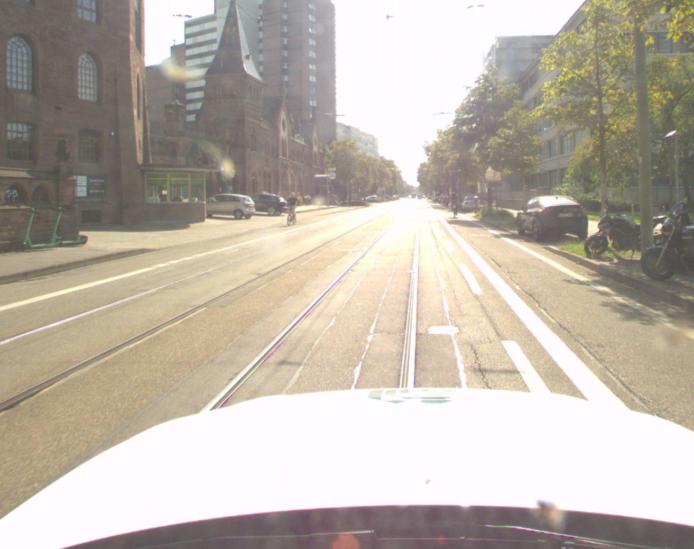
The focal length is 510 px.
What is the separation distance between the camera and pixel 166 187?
28813mm

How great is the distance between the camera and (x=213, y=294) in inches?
332

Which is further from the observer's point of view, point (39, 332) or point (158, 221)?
point (158, 221)

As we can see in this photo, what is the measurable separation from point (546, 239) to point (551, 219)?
3.09 feet

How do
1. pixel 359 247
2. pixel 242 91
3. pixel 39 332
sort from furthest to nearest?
1. pixel 242 91
2. pixel 359 247
3. pixel 39 332

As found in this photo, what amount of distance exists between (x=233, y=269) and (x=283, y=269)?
1068 mm

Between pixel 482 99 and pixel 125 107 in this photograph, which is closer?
pixel 125 107

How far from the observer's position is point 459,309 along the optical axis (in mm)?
6877

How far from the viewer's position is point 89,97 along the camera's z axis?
84.3ft

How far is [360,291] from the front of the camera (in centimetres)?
842

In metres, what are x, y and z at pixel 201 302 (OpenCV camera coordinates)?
(-2.07, 0.36, 7.87)

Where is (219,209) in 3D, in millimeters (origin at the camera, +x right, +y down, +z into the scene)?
(-8387, -4428, 35205)

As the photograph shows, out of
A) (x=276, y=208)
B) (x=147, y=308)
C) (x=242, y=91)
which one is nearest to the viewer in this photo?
(x=147, y=308)

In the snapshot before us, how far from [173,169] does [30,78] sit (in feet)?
25.0

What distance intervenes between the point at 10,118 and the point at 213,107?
23717 mm

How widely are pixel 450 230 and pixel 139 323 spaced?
16.9 metres

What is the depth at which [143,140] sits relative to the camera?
31823 millimetres

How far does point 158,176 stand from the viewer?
28901 mm

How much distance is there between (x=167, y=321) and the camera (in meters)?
6.93

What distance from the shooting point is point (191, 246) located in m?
18.4

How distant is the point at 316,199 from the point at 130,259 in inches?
2297

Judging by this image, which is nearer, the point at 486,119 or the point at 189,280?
the point at 189,280

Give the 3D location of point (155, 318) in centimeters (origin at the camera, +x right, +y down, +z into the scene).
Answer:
(-241, 50, 705)
